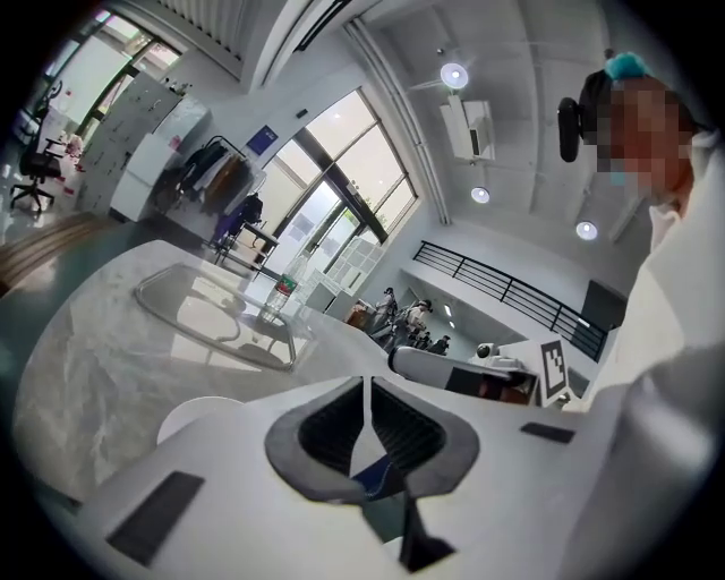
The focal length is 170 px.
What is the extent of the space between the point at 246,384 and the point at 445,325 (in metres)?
7.39

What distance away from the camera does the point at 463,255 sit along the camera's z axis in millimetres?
4691

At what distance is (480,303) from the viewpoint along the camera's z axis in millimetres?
3868

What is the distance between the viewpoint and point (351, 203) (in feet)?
12.14

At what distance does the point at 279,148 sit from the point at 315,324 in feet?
10.22

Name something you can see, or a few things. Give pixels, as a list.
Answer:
- plate (194, 414)

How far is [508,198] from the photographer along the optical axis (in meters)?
3.77

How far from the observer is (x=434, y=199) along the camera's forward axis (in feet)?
16.04

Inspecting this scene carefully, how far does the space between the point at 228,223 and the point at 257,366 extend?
8.715 feet

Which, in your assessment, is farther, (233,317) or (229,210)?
(229,210)

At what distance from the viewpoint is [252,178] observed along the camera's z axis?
193.8 cm

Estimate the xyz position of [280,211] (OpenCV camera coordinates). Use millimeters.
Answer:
(-1628, -1523, 2916)

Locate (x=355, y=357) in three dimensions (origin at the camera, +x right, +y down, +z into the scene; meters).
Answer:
(-0.040, 0.270, 0.657)

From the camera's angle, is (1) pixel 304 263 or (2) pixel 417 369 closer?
(2) pixel 417 369

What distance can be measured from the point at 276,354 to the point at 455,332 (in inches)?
287.53

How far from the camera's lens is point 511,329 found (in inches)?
129.75

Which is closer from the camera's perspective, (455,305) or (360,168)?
(360,168)

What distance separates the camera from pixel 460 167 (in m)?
4.01
